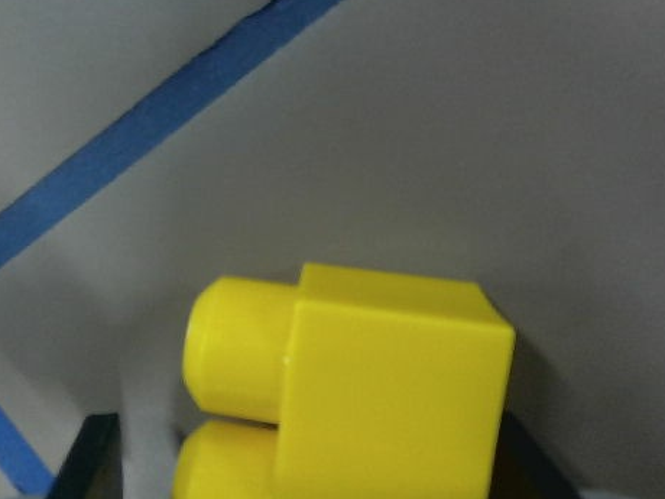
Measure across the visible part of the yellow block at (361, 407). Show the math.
True span ≈ 5.4 cm
Endpoints: (191, 395), (501, 418)
Apparent span = √((501 − 191)² + (418 − 395)²) = 311 px
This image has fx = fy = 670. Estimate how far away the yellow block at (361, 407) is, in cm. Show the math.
Depth = focal length × true span ÷ apparent span = 670 × 5.4 ÷ 311 = 11.6 cm
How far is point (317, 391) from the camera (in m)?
0.113
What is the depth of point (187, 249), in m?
0.145
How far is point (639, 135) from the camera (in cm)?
13.3
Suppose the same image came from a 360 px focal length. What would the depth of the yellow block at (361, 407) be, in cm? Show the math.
Depth = focal length × true span ÷ apparent span = 360 × 5.4 ÷ 311 = 6.3 cm
